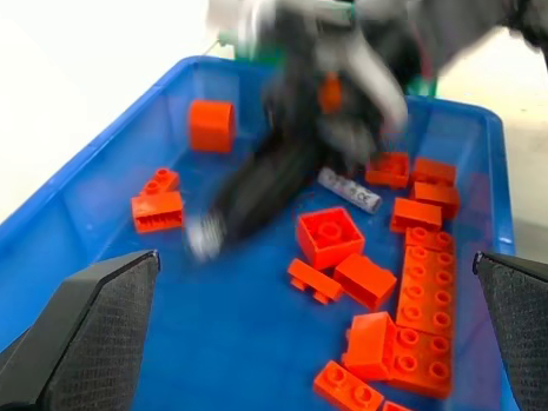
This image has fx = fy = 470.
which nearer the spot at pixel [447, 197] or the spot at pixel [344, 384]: The spot at pixel [344, 384]
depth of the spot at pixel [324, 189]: 338 millimetres
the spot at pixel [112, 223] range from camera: 290 millimetres
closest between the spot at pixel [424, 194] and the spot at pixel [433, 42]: The spot at pixel [433, 42]
